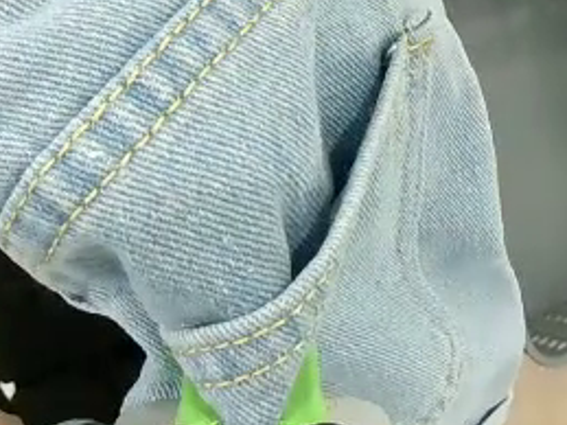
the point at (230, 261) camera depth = 117 millimetres.
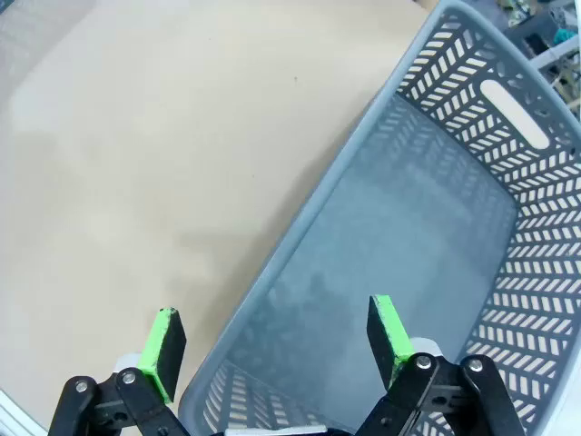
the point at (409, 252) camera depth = 267 millimetres.
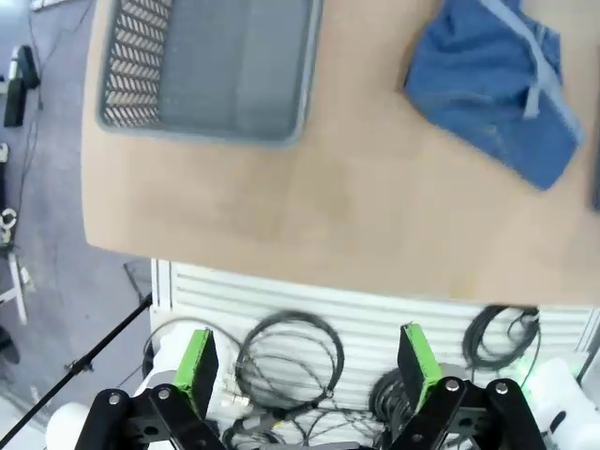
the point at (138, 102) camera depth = 372 millimetres.
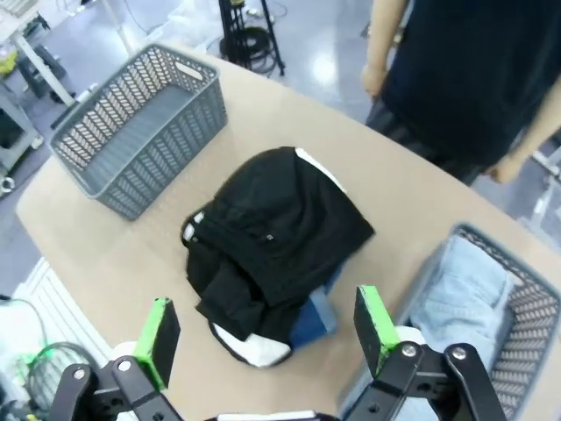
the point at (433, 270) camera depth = 343 millimetres.
